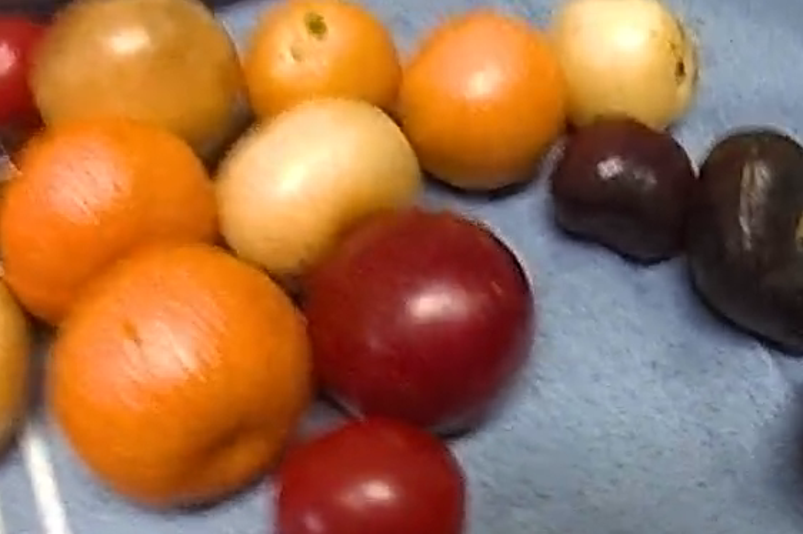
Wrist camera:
true width of the red fruit @ x=417, y=316 - 0.041 metres
farther from lens, the red fruit @ x=417, y=316 or the dark purple fruit @ x=625, y=180 - the dark purple fruit
